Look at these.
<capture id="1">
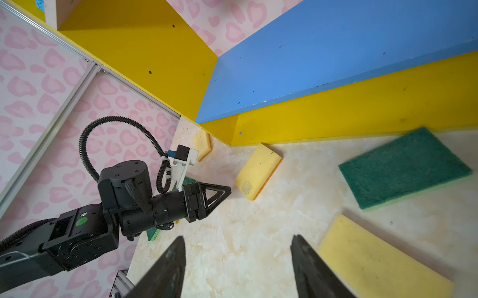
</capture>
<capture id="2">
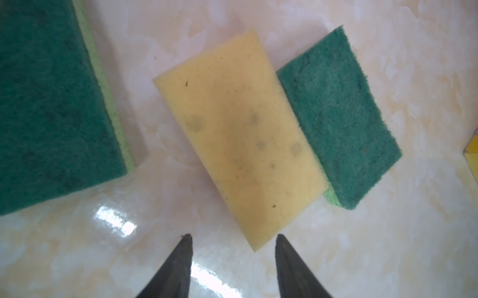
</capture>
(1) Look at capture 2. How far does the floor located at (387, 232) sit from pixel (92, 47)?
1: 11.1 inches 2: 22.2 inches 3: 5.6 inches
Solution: 1
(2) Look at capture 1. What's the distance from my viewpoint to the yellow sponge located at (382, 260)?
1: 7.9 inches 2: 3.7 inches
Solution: 1
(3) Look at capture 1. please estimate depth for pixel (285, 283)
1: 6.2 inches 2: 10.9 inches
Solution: 2
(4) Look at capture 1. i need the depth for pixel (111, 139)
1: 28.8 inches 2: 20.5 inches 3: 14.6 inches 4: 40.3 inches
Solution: 1
